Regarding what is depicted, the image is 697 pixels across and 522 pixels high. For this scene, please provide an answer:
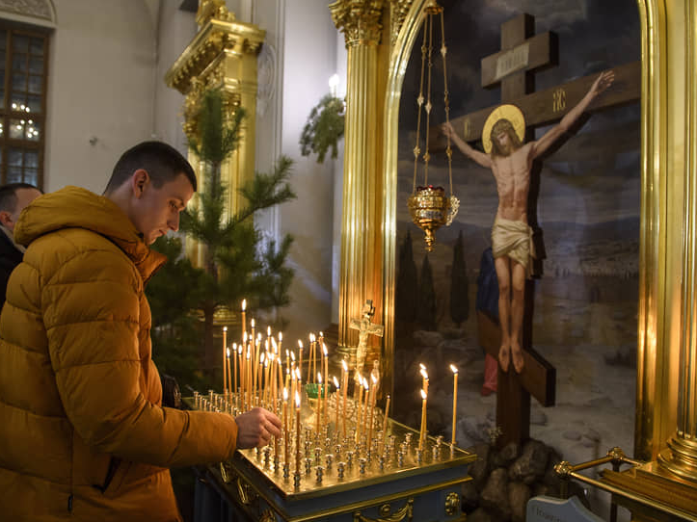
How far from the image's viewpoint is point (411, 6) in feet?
12.2

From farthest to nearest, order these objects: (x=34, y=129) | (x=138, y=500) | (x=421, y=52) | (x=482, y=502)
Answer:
(x=34, y=129) → (x=421, y=52) → (x=482, y=502) → (x=138, y=500)

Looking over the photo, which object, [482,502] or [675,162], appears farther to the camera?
[482,502]

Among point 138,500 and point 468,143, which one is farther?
point 468,143

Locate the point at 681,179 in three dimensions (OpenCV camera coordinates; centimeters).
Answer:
(125, -31, 207)

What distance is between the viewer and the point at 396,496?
1.79 metres

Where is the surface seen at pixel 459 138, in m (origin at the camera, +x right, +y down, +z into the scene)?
(0.66, -0.73, 3.26)

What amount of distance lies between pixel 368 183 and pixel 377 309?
0.94 meters

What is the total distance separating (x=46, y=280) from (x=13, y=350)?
239 mm

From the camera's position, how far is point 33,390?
1309mm

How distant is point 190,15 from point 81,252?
883 cm

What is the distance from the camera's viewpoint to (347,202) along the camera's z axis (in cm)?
414

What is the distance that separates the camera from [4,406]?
4.50 feet

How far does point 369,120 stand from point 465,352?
6.13 feet

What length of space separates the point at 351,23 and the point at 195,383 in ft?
9.44

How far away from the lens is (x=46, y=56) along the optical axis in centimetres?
958

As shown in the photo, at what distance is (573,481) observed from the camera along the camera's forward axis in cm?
249

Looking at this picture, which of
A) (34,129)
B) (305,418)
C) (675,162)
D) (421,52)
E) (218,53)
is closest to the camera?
(675,162)

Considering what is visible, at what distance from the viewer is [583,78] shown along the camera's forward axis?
2485 millimetres

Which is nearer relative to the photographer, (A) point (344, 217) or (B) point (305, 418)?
(B) point (305, 418)

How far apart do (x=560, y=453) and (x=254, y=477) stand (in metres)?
1.54

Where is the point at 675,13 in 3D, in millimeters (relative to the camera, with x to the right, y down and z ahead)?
(1253, -949, 2120)

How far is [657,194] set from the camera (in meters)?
2.13
